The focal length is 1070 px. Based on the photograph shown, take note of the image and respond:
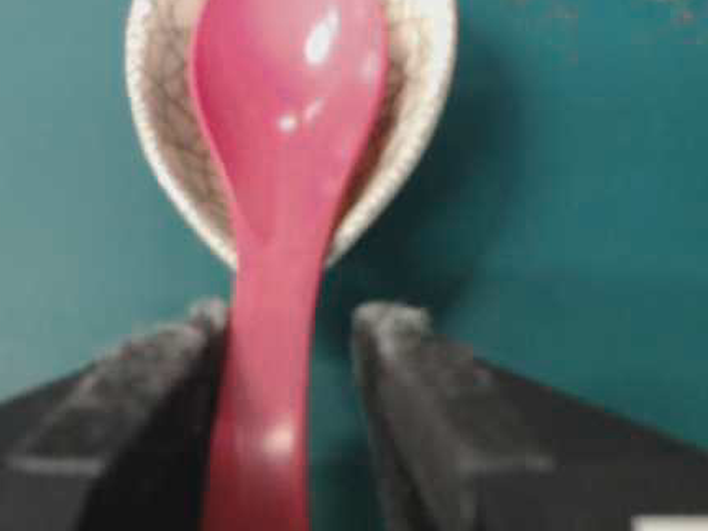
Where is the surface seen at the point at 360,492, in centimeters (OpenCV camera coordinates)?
(0.1, 4.0, 18.5)

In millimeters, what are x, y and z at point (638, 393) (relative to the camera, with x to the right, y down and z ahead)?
(51, 23, 194)

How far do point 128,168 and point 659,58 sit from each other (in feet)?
0.372

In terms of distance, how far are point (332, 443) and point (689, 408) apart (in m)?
0.064

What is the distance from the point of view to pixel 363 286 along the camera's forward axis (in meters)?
0.204

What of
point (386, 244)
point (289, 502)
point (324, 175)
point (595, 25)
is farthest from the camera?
point (595, 25)

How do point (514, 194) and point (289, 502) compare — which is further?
point (514, 194)

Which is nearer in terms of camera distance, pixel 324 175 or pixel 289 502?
pixel 289 502

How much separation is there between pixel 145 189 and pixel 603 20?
4.12 inches

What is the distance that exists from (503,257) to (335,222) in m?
0.044

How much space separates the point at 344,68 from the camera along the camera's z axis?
0.655ft

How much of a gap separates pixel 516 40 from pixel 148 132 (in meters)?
0.087

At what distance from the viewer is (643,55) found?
0.230 metres

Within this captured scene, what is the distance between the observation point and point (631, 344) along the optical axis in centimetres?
19.9

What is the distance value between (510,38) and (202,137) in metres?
0.075

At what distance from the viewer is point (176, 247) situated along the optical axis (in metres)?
0.208

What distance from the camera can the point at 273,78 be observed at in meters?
0.200

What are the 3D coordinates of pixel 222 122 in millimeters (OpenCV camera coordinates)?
(-24, -26, 194)

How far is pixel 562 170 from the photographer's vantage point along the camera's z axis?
0.709ft

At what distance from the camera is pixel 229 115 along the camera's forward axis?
0.196 metres

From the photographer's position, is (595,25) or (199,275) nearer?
(199,275)

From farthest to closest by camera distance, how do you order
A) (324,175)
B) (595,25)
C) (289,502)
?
(595,25)
(324,175)
(289,502)

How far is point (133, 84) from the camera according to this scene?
0.189 metres
